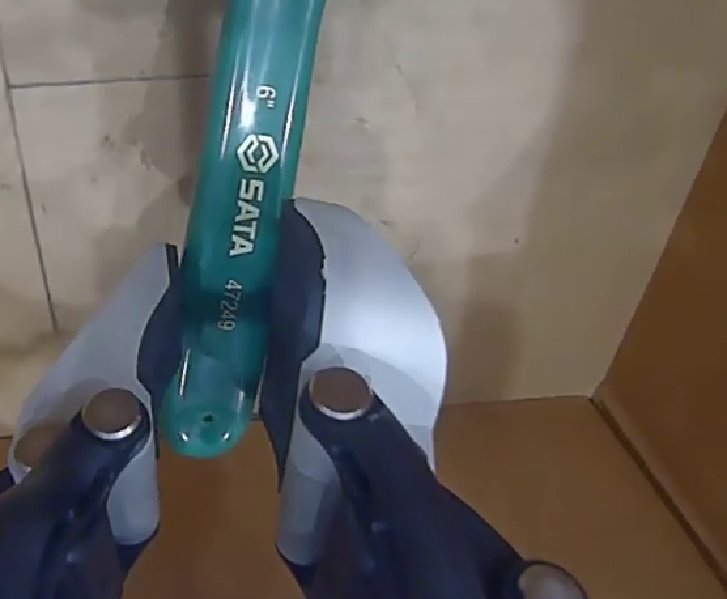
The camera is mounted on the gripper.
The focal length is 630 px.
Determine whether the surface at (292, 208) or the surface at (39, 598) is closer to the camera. the surface at (39, 598)
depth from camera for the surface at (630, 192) 177 mm
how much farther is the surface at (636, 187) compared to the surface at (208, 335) 56 mm
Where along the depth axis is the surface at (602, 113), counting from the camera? 160 mm
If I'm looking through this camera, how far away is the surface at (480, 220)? 170 mm
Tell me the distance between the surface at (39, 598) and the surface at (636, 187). 166 mm
